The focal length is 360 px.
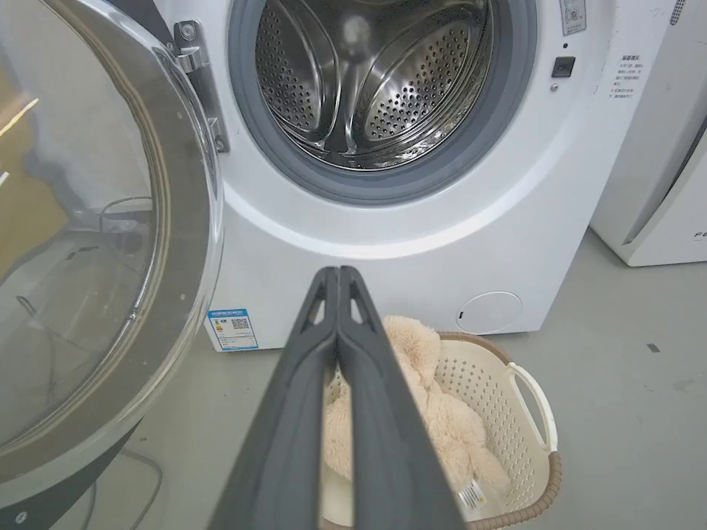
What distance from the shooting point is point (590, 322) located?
733mm

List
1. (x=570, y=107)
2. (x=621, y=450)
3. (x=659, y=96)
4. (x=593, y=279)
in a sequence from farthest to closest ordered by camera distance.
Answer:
(x=593, y=279) > (x=659, y=96) > (x=621, y=450) > (x=570, y=107)

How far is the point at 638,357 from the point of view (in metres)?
0.664

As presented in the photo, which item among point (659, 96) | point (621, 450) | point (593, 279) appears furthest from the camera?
point (593, 279)

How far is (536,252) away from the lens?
1.819 feet

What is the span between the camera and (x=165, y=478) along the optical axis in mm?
536

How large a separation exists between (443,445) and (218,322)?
40.4 centimetres

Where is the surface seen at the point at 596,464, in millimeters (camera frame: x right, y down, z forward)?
(357, 293, 527)

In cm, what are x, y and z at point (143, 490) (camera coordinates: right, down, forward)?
(-31.5, 33.8, 52.3)

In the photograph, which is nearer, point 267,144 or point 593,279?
point 267,144

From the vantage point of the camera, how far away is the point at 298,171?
1.526ft

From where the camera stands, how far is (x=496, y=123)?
44.0 cm

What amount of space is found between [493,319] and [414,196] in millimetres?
295

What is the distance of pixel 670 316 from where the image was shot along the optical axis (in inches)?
28.81

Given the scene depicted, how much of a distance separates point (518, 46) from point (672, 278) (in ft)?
2.444

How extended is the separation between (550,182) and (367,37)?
1.275ft

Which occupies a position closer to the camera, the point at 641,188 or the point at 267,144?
the point at 267,144

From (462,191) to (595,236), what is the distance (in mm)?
658

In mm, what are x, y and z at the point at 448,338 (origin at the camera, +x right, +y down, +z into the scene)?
(137, 108, 529)

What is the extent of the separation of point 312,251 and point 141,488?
439 mm

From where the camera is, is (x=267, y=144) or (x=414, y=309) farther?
(x=414, y=309)

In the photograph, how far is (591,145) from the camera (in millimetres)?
445

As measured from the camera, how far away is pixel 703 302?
75.2 centimetres
